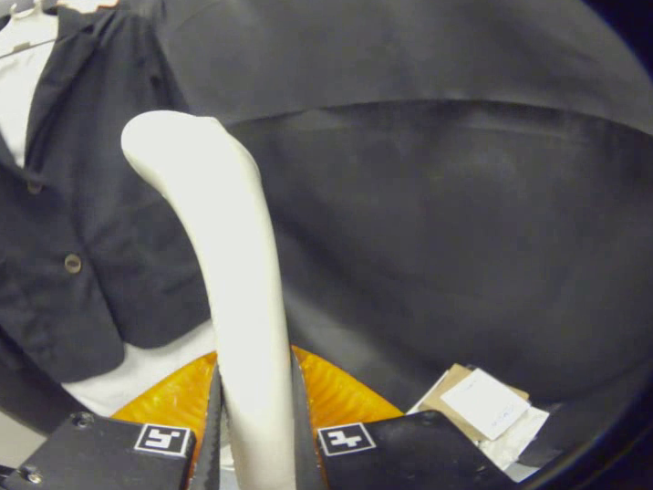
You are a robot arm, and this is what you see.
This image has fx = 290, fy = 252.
Input: Where in the image can you see the jacket? Not visible? Then just say "can't see it".
Output: (63,202)
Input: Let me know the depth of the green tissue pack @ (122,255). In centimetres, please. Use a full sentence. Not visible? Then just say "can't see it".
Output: can't see it
Input: What's the depth of point (15,293) in this frame in centimetres? Use a full sentence.
Output: The camera's distance to point (15,293) comes out to 20.4 centimeters.
Input: Give the depth of point (308,145) relative to the camera. In centimetres, please. Use a full sentence.
Output: Point (308,145) sits 53.8 centimeters from the camera.
